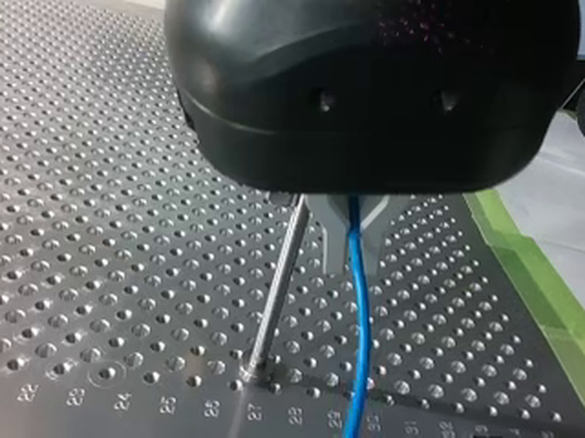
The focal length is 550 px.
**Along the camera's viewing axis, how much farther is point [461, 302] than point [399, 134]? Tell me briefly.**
I'd say 29.0 centimeters.

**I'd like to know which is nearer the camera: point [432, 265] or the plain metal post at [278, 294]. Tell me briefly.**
the plain metal post at [278, 294]

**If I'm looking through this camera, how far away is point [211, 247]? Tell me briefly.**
Maybe 36.2 centimeters.

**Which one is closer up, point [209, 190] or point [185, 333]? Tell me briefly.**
Point [185, 333] is closer to the camera.

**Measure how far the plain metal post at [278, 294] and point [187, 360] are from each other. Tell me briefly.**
That's roughly 6.6 centimeters.

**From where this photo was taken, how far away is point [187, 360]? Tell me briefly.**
Estimated at 27.9 centimeters.

